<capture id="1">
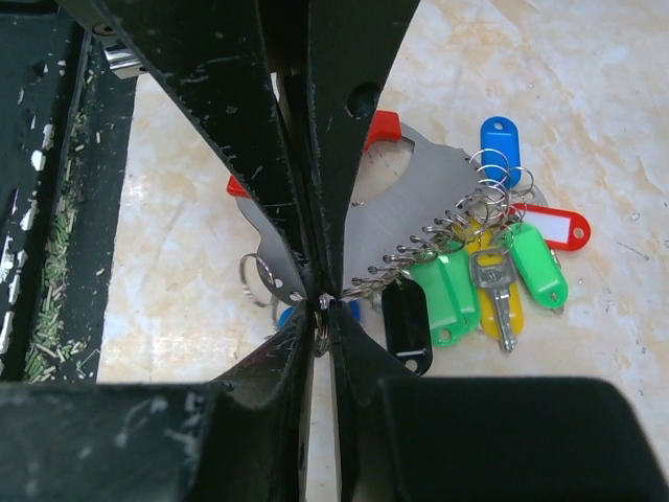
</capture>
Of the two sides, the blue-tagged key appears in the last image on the right.
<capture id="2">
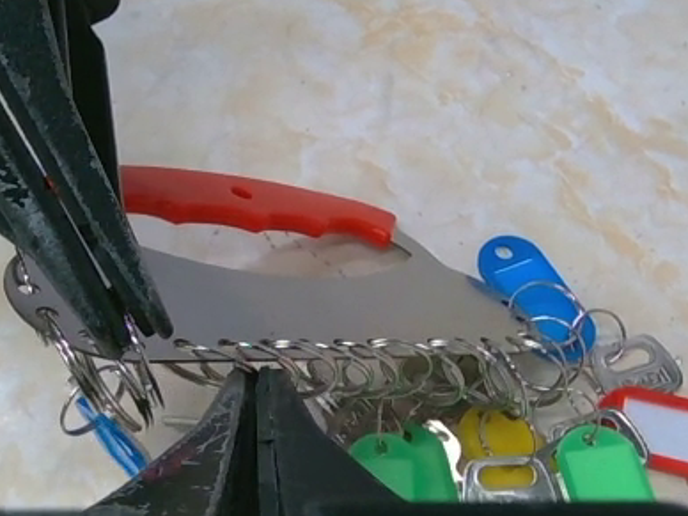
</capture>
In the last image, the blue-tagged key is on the right.
